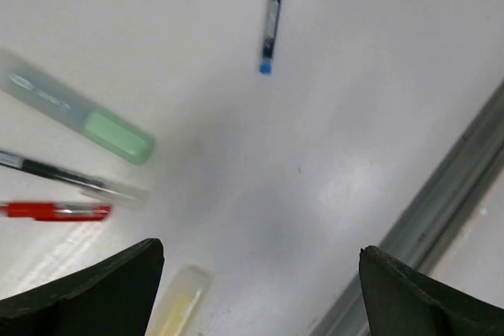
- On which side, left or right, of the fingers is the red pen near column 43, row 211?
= left
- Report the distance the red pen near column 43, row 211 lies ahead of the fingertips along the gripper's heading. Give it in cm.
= 7.5
